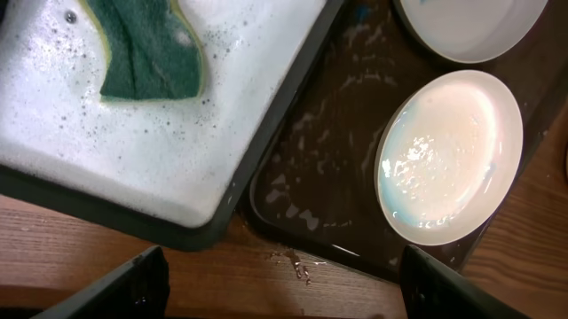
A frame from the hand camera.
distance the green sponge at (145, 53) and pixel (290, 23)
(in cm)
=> 10.9cm.
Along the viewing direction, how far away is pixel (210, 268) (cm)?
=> 26.7cm.
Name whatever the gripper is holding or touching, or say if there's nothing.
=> Nothing
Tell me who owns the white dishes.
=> I can't tell from the photo who owns them.
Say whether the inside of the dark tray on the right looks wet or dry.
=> It looks wet, with drops and patches of water on it.
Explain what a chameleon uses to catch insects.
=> A chameleon catches insects with its long, sticky tongue.
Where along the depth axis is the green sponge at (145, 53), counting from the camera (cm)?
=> 18.3cm.
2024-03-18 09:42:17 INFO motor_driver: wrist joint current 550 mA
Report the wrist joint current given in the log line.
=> 550 mA
